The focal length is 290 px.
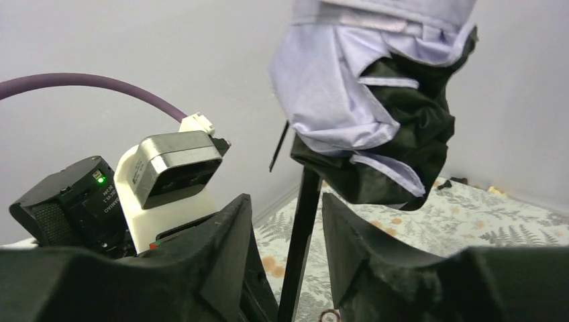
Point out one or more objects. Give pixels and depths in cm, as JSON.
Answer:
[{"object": "shaft", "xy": [302, 201], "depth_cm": 12.7}, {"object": "folded canopy", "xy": [349, 88], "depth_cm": 9.3}]

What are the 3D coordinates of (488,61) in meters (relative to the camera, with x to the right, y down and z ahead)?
(0.386, -0.198, 0.551)

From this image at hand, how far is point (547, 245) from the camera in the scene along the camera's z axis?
0.54m

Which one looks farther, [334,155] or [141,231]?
[141,231]

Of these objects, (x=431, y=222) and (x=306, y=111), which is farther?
(x=431, y=222)

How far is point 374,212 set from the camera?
71.5 cm

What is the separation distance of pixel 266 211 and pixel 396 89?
0.79 m

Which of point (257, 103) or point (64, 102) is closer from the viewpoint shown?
point (64, 102)

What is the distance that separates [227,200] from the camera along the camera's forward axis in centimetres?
80.9

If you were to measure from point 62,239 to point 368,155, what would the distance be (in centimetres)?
21.3

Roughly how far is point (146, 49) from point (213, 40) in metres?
0.15

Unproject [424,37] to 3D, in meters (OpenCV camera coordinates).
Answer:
(0.040, -0.037, 0.083)

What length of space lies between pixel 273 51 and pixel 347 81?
72.8cm

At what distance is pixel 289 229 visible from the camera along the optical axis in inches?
29.23

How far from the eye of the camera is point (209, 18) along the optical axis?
2.102ft

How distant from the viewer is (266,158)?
85.1 cm

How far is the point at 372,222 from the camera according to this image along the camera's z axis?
68.9cm

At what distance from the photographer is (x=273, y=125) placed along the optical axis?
2.736 ft
